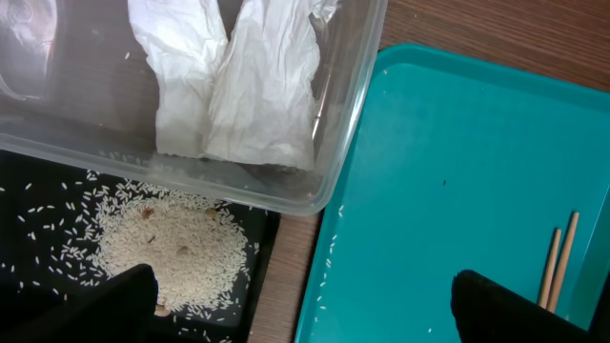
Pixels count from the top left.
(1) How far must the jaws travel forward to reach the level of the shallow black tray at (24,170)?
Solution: ~17.9cm
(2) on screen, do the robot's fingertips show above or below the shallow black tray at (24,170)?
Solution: below
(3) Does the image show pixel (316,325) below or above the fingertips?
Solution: below
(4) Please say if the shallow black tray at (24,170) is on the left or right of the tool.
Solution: left
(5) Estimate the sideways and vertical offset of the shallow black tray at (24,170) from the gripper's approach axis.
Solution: left by 25.5cm, then down by 4.8cm
